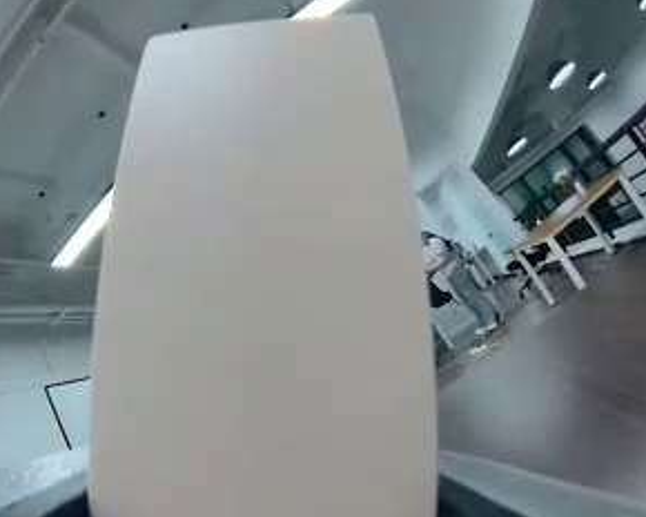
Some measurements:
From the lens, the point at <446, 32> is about 3.6 metres away.
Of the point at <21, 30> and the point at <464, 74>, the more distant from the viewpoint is the point at <464, 74>.
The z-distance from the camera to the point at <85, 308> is 3.3 metres.
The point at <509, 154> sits 6.7 metres from the camera.
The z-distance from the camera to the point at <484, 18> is 2.9 metres.
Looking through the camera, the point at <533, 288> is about 4.5 metres away.
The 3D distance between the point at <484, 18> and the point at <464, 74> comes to 1.1 metres.
